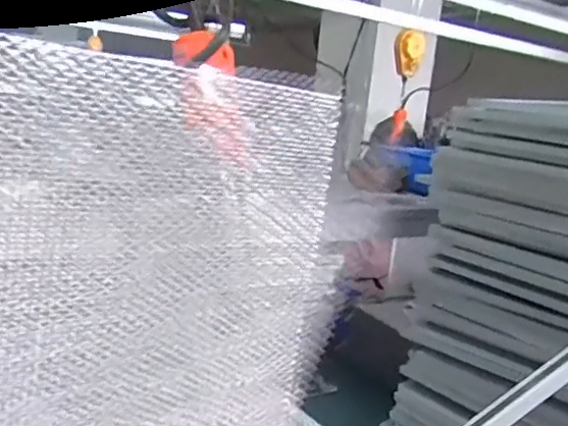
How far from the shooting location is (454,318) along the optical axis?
709 mm

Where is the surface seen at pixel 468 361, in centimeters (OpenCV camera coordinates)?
(22.3, 17.9, 68.6)

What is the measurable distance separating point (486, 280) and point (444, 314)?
0.094 meters

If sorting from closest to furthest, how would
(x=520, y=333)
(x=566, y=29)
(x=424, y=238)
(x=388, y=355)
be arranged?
(x=520, y=333) → (x=424, y=238) → (x=388, y=355) → (x=566, y=29)

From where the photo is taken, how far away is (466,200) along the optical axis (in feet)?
2.299

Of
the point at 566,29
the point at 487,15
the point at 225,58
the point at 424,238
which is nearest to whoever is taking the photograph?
the point at 225,58

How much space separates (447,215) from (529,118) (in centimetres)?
16.7

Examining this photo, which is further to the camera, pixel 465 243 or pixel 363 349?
pixel 363 349

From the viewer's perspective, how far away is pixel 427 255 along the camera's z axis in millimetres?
722

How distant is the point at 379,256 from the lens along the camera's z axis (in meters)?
1.863

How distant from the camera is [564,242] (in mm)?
592

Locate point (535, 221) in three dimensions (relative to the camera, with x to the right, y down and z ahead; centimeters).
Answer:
(27.7, 1.0, 62.3)

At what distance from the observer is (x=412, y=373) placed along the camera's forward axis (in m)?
0.743

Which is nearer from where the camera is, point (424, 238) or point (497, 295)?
point (497, 295)

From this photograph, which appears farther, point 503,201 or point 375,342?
point 375,342

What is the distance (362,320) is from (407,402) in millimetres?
539

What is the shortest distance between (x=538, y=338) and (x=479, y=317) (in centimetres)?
7.5

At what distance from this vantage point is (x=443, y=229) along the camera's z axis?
0.709 m

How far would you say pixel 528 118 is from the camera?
1.987ft

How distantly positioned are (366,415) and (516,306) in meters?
0.841

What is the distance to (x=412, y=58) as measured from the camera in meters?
1.435

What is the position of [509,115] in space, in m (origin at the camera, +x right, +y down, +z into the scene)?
(0.252, -0.109, 0.634)

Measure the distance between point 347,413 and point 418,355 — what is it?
74.3cm
